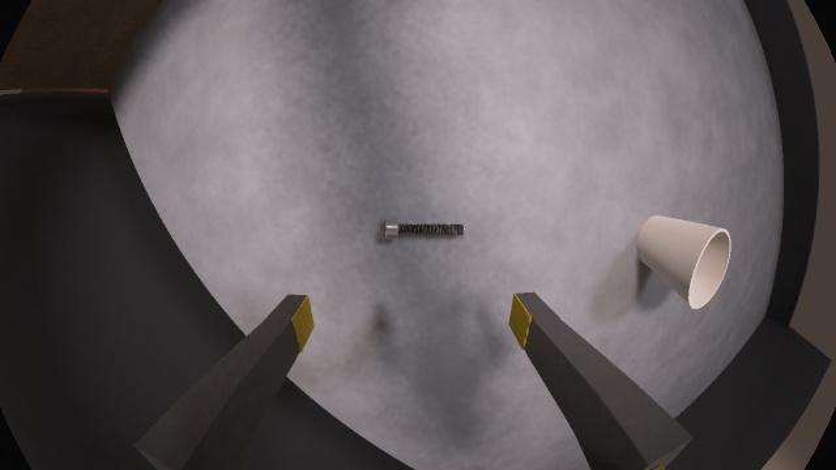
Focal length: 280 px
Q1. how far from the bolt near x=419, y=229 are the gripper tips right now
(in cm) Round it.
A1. Approximately 12 cm.

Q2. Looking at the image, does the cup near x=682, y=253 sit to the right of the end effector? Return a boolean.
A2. True

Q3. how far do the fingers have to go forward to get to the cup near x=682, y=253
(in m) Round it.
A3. Approximately 0.06 m.

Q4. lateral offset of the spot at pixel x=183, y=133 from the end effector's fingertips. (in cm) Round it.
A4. Left 23 cm.

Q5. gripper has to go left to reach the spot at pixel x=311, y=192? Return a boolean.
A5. True

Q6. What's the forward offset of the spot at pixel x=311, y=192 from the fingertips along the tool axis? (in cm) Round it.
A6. Approximately 13 cm.

